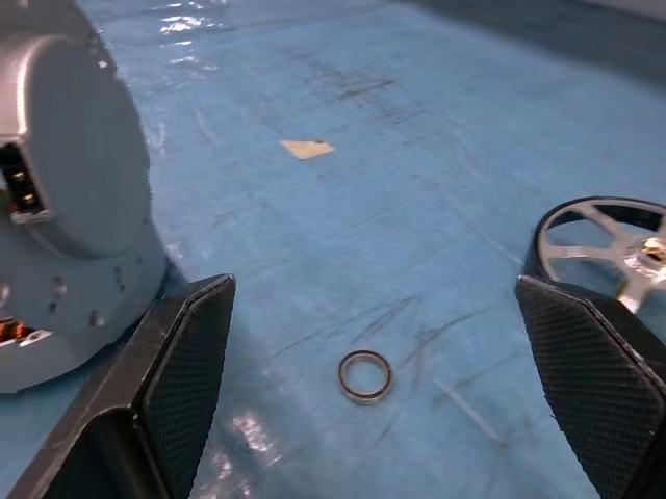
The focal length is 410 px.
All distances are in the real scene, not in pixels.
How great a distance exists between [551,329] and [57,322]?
0.376 feet

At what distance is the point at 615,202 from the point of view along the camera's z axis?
7.37 inches

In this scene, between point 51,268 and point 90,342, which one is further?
point 90,342

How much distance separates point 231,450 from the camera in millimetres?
135

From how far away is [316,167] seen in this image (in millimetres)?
248

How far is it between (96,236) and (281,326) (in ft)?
0.273

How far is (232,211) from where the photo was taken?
0.219 m

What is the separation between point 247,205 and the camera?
0.730ft

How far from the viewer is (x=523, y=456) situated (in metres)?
0.133

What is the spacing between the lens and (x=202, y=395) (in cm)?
7.7

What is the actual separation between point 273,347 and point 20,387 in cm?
8.5

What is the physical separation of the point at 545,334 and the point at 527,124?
0.827ft

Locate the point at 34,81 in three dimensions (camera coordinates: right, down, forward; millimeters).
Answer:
(-60, -35, 84)

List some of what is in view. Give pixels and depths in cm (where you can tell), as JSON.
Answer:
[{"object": "small metal ring", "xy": [366, 374]}, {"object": "rotor", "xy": [608, 250], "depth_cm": 17.4}]

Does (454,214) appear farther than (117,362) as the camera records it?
Yes

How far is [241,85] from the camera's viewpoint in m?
0.336

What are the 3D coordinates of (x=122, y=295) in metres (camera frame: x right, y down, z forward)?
(-0.066, 0.014, 0.133)

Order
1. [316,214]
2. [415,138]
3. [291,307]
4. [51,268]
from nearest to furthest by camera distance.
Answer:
[51,268] < [291,307] < [316,214] < [415,138]
